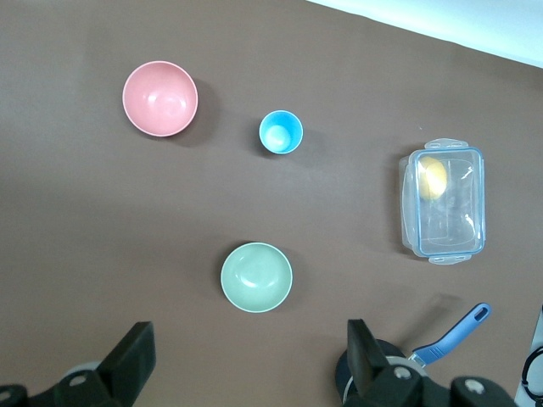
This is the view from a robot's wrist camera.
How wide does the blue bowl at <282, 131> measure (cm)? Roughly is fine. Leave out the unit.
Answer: 8
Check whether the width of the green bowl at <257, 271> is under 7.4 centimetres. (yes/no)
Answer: No.
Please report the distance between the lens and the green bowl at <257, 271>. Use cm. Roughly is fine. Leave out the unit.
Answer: 67
